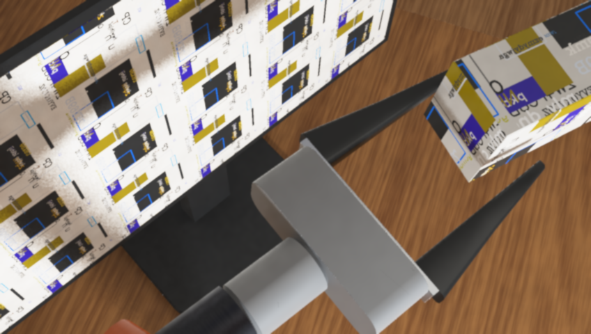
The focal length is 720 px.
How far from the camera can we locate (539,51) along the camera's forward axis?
1.596 feet

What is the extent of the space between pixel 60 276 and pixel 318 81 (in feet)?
1.106

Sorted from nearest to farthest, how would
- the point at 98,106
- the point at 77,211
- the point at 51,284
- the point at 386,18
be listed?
1. the point at 98,106
2. the point at 77,211
3. the point at 51,284
4. the point at 386,18

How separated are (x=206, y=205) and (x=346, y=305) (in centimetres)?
42.6

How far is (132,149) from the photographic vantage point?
23.89 inches

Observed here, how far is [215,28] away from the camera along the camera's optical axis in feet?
1.849

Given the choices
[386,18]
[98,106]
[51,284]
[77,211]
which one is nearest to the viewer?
[98,106]

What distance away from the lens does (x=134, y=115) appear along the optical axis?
0.570m

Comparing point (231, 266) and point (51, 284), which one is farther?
point (231, 266)

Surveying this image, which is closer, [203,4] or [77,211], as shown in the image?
[203,4]

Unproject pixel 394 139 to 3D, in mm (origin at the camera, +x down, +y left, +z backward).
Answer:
(-36, -128, -925)

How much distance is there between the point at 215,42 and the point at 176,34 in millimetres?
52

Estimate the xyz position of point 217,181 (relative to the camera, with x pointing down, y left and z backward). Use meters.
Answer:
(0.017, 0.090, -0.816)

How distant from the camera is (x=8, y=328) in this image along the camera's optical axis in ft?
2.242

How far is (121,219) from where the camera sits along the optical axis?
688mm

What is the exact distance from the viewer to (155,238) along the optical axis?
0.847 meters

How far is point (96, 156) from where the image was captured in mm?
574

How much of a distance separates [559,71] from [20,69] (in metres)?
0.350

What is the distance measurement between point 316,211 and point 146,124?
0.696ft

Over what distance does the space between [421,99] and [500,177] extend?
44.0 centimetres

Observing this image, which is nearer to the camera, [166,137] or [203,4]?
[203,4]

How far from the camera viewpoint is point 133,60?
51.6 cm

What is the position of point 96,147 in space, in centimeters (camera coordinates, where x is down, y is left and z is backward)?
(-1.5, 15.7, -56.5)
